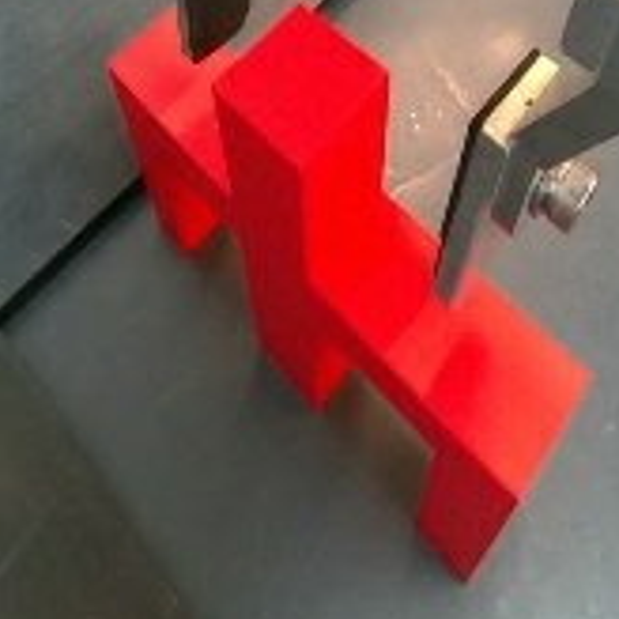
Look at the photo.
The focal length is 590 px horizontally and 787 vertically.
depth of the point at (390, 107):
266 millimetres.
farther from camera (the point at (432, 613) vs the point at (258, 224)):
The point at (432, 613).
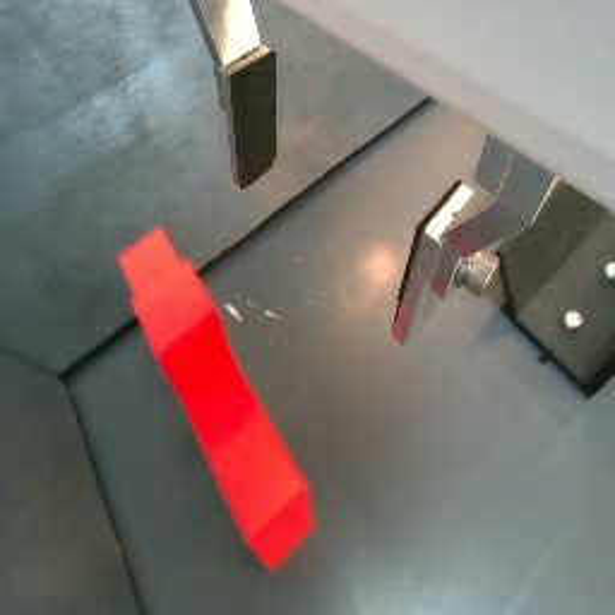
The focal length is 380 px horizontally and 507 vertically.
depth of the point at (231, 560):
217 millimetres.
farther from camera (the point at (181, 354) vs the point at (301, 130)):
The point at (301, 130).
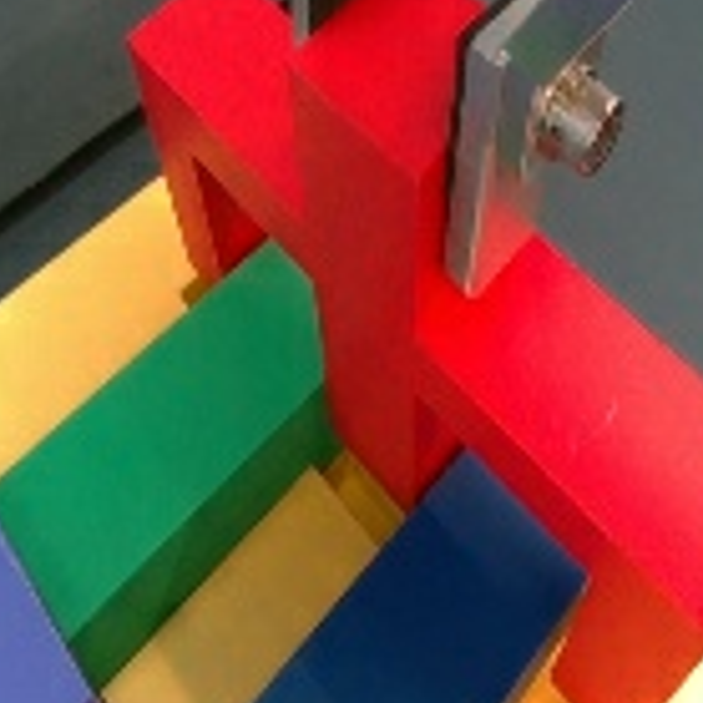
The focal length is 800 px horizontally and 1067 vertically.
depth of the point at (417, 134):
124 millimetres.
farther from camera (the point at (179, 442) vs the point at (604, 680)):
The point at (179, 442).
